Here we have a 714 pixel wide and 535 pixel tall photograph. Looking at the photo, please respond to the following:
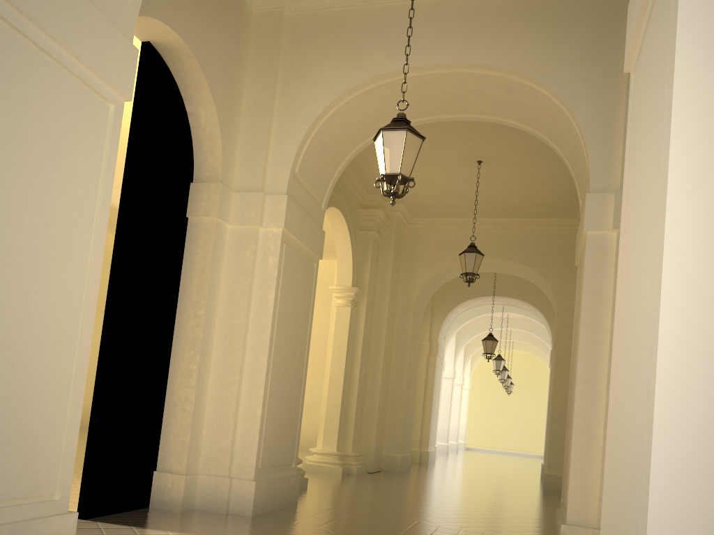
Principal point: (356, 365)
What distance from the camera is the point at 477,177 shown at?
477 inches

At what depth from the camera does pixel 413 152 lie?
221 inches

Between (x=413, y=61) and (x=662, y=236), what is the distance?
6107mm

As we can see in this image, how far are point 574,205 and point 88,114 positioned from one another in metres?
11.9

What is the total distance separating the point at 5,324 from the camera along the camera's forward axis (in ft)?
12.5

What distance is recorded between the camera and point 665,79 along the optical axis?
8.07 feet

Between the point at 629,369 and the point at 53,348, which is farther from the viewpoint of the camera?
the point at 53,348

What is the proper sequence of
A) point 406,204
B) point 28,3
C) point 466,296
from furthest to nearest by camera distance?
point 466,296 → point 406,204 → point 28,3

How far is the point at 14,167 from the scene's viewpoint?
378 centimetres

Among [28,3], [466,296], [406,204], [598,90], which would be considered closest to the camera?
[28,3]

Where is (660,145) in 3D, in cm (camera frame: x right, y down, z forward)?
(122, -88, 245)

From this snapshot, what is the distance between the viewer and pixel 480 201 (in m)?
14.3

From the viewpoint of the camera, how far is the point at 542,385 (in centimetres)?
4035

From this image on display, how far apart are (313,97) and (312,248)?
1.96m

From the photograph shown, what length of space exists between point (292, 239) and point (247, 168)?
3.40 ft

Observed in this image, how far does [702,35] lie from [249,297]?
19.6 ft

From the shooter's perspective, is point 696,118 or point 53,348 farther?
point 53,348

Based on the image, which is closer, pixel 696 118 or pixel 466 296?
pixel 696 118

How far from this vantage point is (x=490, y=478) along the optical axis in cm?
1682

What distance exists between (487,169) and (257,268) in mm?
6770

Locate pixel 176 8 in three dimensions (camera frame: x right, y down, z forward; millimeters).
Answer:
(-1895, -3734, 6396)

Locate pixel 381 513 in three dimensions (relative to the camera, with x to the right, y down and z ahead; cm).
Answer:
(34, 209, 858)

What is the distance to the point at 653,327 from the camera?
234 cm
